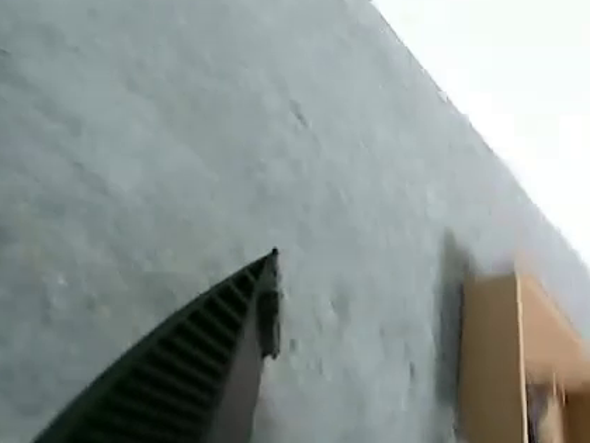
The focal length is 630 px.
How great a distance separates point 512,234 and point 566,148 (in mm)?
97

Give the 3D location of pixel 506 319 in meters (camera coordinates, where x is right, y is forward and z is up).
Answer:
(0.129, 0.388, -0.060)

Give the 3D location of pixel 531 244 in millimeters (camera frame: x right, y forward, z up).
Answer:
(220, 588, -21)

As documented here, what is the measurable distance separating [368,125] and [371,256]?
102 mm

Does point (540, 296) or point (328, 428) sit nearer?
point (328, 428)

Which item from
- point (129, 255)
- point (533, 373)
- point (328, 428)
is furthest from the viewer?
point (533, 373)

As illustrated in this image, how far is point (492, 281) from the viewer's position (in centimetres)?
41.6

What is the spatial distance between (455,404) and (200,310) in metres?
0.299

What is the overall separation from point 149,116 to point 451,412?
0.783 feet

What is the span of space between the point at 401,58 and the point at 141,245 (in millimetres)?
330

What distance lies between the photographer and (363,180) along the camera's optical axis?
390 mm

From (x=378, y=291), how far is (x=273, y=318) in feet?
0.778

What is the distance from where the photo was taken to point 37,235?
0.702ft

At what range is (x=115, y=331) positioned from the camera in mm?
224

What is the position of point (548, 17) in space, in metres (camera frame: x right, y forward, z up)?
(0.196, 0.478, 0.157)

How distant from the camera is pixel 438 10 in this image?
48.4cm

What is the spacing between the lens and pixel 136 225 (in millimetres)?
246

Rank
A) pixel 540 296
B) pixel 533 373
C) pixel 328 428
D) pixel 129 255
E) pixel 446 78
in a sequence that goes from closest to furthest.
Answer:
pixel 129 255 < pixel 328 428 < pixel 540 296 < pixel 533 373 < pixel 446 78

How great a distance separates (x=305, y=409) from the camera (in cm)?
28.1

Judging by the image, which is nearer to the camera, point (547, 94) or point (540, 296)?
point (540, 296)

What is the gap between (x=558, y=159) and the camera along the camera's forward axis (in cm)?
58.1

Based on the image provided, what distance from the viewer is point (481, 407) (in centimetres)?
36.2

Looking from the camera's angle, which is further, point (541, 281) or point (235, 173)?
point (541, 281)
